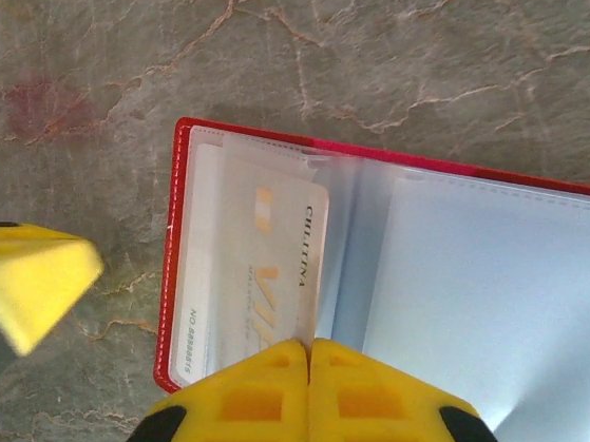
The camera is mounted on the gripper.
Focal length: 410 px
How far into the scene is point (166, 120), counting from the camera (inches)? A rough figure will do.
about 7 in
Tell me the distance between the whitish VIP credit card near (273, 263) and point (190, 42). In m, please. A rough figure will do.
about 0.10 m
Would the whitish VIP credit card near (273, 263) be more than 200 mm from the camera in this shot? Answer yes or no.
no
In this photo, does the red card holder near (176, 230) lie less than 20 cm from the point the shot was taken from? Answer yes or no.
yes
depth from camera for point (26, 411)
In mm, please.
about 226 mm
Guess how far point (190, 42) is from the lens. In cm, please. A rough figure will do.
about 16 cm
